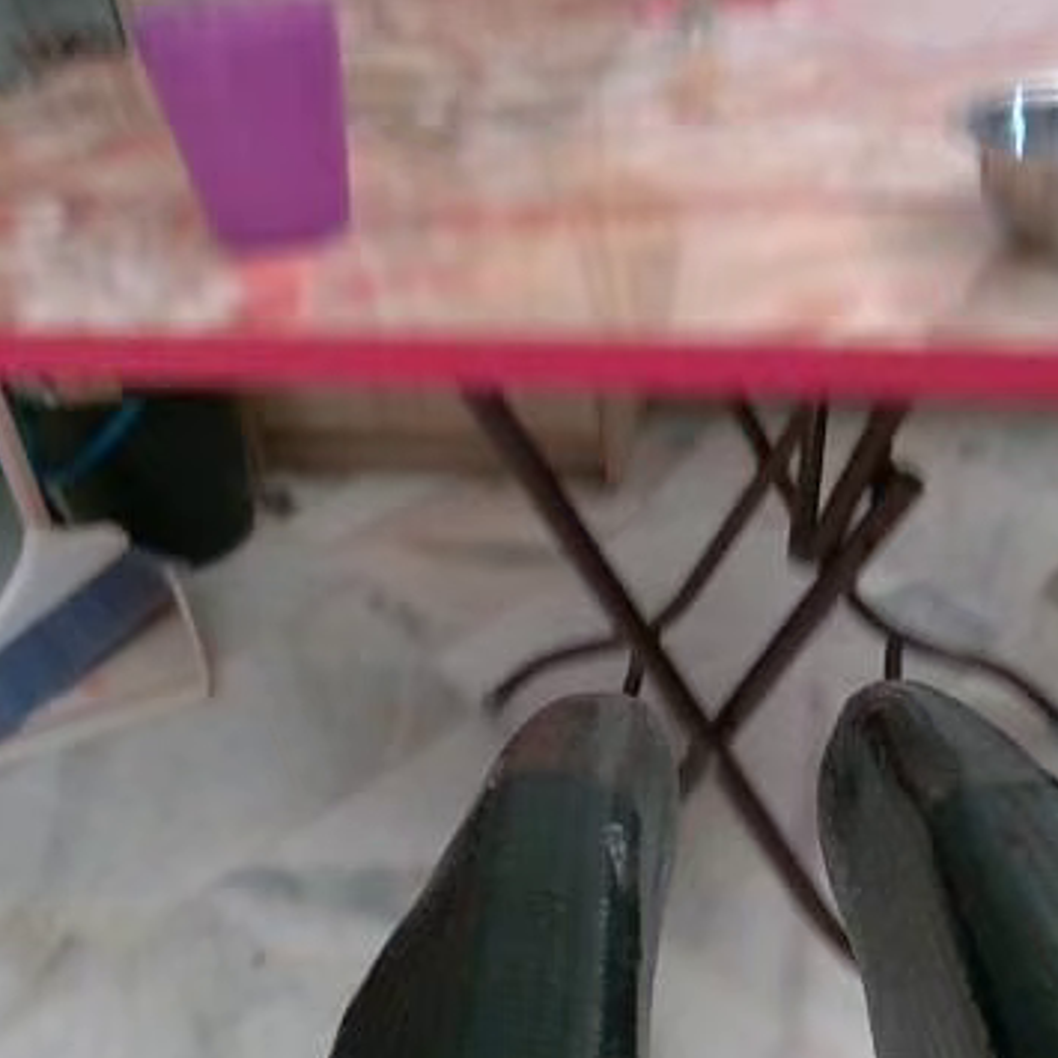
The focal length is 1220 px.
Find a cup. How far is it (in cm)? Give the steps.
Pixel: (239, 114)
Endpoints: (171, 127), (344, 115)
Size in pixels = √((344 - 171)² + (127 - 115)²) = 173 px
True size ≈ 6.4 cm
Depth = focal length · true size / size in pixels = 1220 · 6.4 / 173 = 45.1 cm
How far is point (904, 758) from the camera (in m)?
0.08
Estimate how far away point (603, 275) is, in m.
0.44
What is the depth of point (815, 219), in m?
0.47
